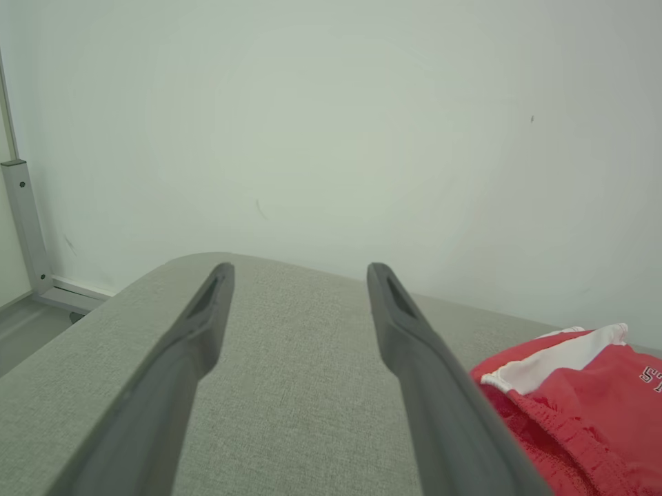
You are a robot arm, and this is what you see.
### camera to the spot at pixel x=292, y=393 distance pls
25.3 centimetres.

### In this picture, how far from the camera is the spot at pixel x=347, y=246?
59.2 centimetres.

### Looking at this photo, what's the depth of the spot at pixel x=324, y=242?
59.4 centimetres.

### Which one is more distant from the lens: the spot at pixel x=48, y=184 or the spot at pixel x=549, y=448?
The spot at pixel x=48, y=184.

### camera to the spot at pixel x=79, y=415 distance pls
21.2 centimetres.

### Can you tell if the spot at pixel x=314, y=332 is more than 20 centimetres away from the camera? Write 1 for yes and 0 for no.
1

